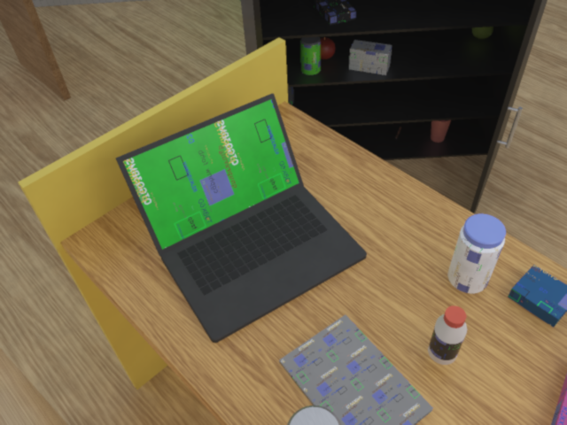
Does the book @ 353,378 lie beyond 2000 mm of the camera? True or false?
false
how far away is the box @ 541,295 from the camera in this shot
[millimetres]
Roughly 915 mm.
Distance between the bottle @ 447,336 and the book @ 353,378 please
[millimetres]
Around 158 mm, point to point.
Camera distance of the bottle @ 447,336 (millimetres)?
The depth is 811 mm.
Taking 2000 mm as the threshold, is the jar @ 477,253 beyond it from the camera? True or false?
false
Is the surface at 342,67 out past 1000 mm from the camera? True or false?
true
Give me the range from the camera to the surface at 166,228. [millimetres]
Depth: 1019 mm.
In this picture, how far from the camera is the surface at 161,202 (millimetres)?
It's about 1006 mm away.
